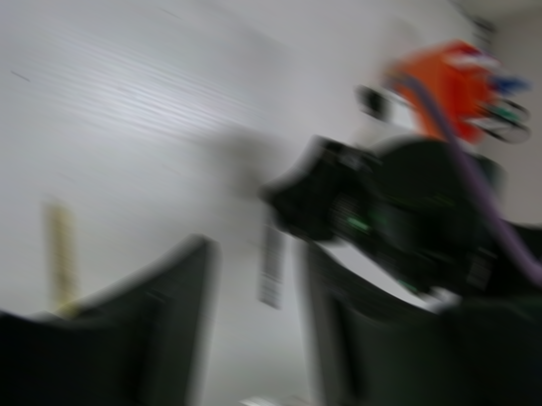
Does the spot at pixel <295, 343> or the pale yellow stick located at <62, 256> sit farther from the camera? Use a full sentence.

When the spot at pixel <295, 343> and the pale yellow stick located at <62, 256> are compared by camera distance, the farther is the spot at pixel <295, 343>.

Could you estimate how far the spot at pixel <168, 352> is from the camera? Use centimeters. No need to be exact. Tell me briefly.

The depth of the spot at pixel <168, 352> is 8 cm.

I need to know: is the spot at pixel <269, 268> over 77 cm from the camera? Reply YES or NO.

NO

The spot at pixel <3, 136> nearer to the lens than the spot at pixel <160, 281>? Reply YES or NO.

NO

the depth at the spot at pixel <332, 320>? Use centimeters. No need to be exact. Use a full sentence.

The camera depth at the spot at pixel <332, 320> is 7 cm.

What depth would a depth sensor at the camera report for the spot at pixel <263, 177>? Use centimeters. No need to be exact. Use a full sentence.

The camera is separated from the spot at pixel <263, 177> by 40 cm.

